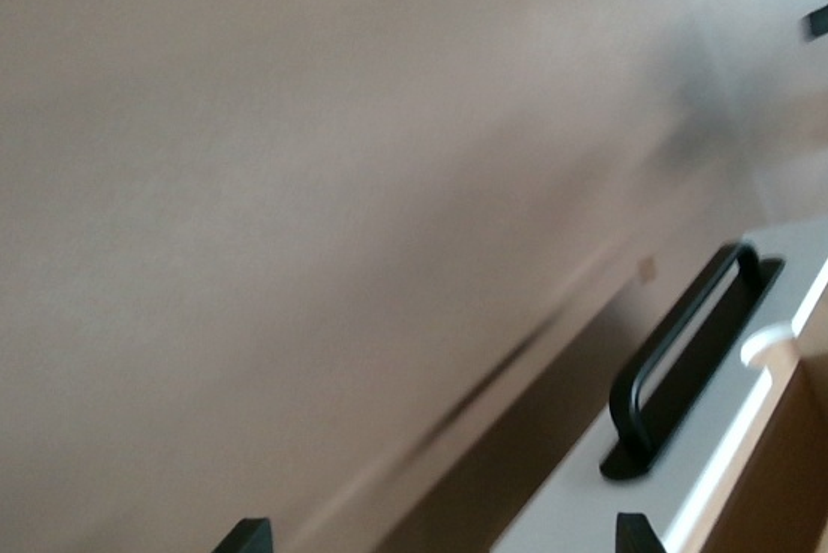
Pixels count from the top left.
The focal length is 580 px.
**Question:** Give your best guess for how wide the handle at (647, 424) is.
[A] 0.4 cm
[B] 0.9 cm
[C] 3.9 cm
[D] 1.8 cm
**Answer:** [C]

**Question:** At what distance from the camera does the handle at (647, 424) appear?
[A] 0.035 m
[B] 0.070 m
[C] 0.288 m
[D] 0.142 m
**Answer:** [C]

